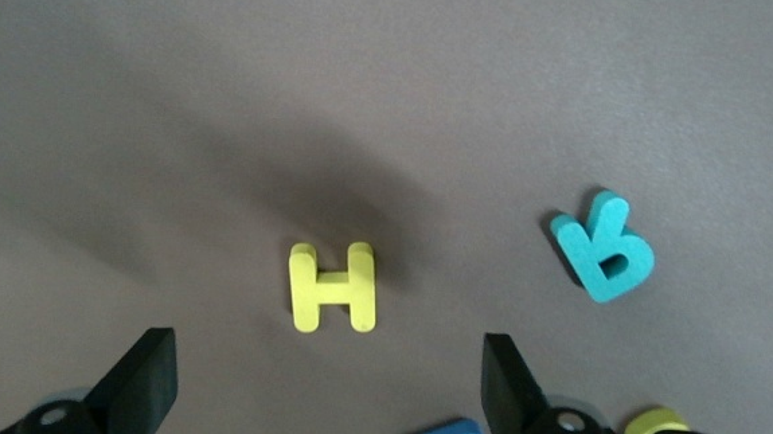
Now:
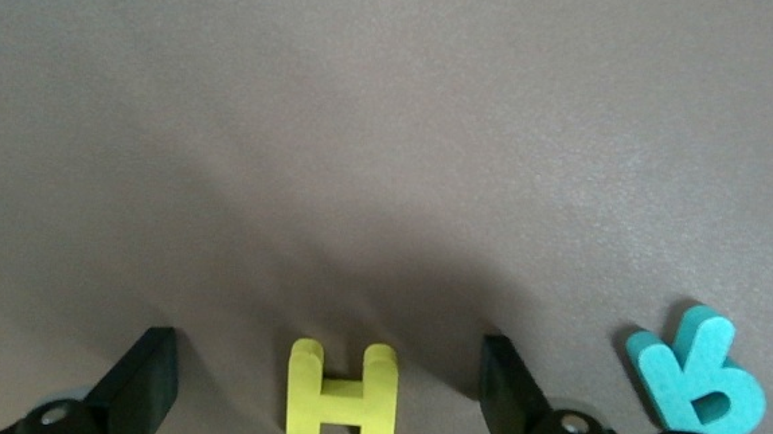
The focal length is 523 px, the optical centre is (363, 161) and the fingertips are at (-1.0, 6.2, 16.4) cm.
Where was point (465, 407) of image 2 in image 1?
[431, 282]
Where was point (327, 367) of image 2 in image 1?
[319, 261]
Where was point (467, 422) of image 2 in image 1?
[434, 295]
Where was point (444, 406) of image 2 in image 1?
[414, 284]
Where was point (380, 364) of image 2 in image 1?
[360, 257]
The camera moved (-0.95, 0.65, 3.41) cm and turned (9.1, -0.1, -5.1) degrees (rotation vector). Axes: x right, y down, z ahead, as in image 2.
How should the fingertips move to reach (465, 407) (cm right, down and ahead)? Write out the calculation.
Match in image 1: (431, 282)
Lens distortion: small
Corrected for the turn = (431, 282) rotated by (-9.1, 0.1, 5.1) degrees = (420, 380)
Shift in x = 420 - 465 = -45 px
Pixels from centre = 420 - 363 = 57 px
Depth = (focal length * move right - pixels from centre * move ahead) / shift = (523 * (-0.95) - 57 * 3.41) / (-45) = (-496.85 - 194.37) / (-45) = -691.22 / (-45) = 15.4 cm
Right of the camera = (x - centre x) * depth / focal length = (465 - 363) * 15.4 / 523 = 3.0 cm
Down from the camera = (y - centre y) * depth / focal length = (407 - 161) * 15.4 / 523 = 7.2 cm
From the fingertips = (right, down, depth) - fingertips = (3.0, 7.2, 15.4) - (-1.0, 6.2, 16.4) = (4.0, 1.0, -1.0) cm
Would the fingertips close on that exact spot? maybe
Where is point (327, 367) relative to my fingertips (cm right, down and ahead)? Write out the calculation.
Match in image 1: (319, 261)
Lens distortion: small
Corrected for the turn = (319, 261) rotated by (-9.1, 0.1, 5.1) degrees = (305, 346)
Shift in x = 305 - 327 = -22 px
Pixels from centre = 305 - 363 = -58 px
Depth = (focal length * move right - pixels from centre * move ahead) / shift = (523 * (-0.95) - (-58) * 3.41) / (-22) = (-496.85 - (-197.78)) / (-22) = -299.07 / (-22) = 13.6 cm
Right of the camera = (x - centre x) * depth / focal length = (327 - 363) * 13.6 / 523 = -0.9 cm
Down from the camera = (y - centre y) * depth / focal length = (367 - 161) * 13.6 / 523 = 5.4 cm
From the fingertips = (right, down, depth) - fingertips = (-0.9, 5.4, 13.6) - (-1.0, 6.2, 16.4) = (0.1, -0.8, -2.8) cm
Would the fingertips close on that exact spot? maybe
